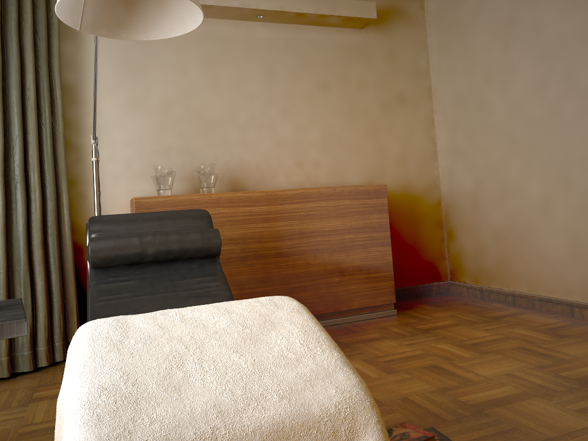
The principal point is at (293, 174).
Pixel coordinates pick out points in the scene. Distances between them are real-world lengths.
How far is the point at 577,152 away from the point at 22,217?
316 centimetres

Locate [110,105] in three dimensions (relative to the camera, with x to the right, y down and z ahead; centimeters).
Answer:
(-121, -46, 333)

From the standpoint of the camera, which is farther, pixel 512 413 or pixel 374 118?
pixel 374 118

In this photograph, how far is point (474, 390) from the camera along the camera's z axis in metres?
2.01

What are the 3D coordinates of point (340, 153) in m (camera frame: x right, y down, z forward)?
(0.36, -0.16, 3.90)

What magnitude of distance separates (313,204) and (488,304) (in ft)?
4.83

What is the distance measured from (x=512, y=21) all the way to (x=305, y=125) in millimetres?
1588

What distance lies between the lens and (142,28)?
183cm

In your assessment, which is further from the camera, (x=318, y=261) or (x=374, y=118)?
(x=374, y=118)

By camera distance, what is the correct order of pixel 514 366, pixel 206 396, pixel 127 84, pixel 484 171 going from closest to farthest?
pixel 206 396
pixel 514 366
pixel 127 84
pixel 484 171

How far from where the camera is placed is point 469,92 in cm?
385

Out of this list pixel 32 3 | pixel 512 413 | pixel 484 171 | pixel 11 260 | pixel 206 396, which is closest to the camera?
pixel 206 396

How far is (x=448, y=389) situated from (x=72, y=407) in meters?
1.54

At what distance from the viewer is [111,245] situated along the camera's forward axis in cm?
214

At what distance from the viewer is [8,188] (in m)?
2.71

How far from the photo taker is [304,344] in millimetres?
1206

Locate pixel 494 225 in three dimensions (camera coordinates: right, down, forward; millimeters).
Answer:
(1445, 369, 3661)

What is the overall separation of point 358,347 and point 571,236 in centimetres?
148

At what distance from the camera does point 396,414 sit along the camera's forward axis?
72.2 inches

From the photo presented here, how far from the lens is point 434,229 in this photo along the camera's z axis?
4.14m

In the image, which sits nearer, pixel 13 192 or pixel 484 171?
pixel 13 192

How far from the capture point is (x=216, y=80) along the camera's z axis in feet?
11.8

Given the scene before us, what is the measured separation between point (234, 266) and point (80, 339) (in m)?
1.89
